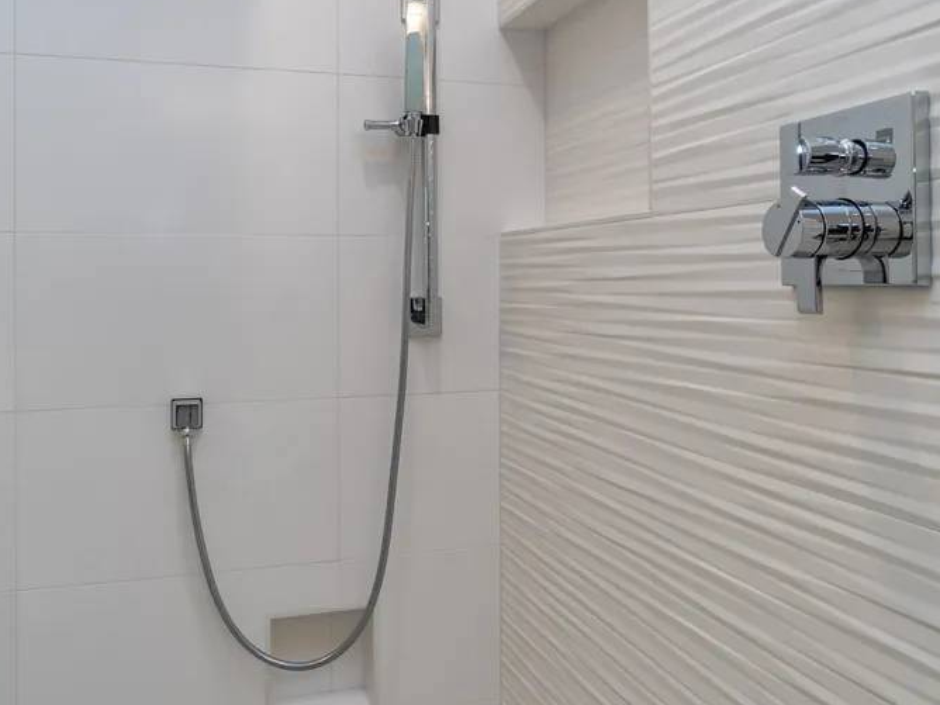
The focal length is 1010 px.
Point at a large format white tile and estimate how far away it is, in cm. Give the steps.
Position in the image: (173, 320)
Edge pixels: (16, 320), (335, 315)
Size in pixels = √((335 − 16)² + (320 − 315)²) = 319 px
Real size ≈ 53.0 cm
Depth = focal length × real size ÷ size in pixels = 1010 × 53.0 ÷ 319 = 167.8 cm
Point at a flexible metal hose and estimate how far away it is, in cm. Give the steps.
Position in the image: (390, 488)
Edge pixels: (262, 660), (418, 137)
Size in pixels = √((418 − 262)² + (660 − 137)²) = 546 px
Real size ≈ 93.0 cm
Depth = focal length × real size ÷ size in pixels = 1010 × 93.0 ÷ 546 = 172.0 cm
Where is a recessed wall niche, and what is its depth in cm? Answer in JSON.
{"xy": [595, 86], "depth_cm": 170.0}
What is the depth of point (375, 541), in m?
1.77
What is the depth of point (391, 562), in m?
1.78
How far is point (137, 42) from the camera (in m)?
1.68
